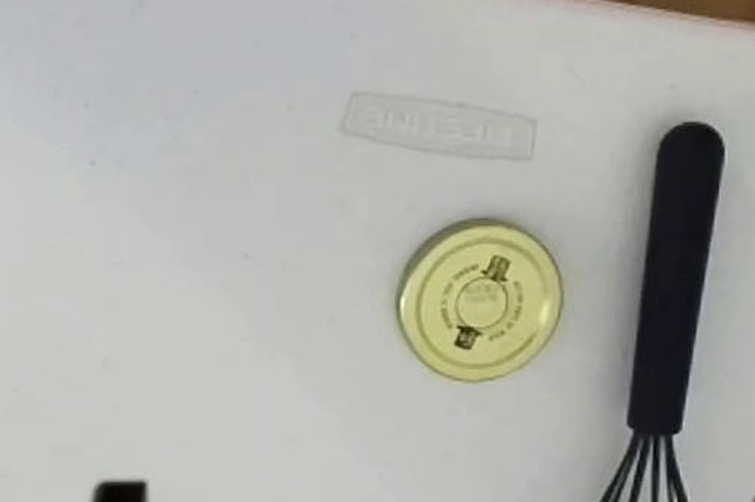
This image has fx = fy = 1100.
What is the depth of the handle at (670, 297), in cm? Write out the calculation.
Real span ~ 12.4 cm
Edge pixels: (651, 431), (695, 122)
Span in pixels = sqrt((695 - 651)**2 + (431 - 122)**2) = 312 px
Depth = focal length * real span / span in pixels = 1100 * 12.4 / 312 = 43.7 cm
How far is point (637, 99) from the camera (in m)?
0.432
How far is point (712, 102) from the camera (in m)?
0.435
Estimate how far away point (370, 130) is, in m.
0.427
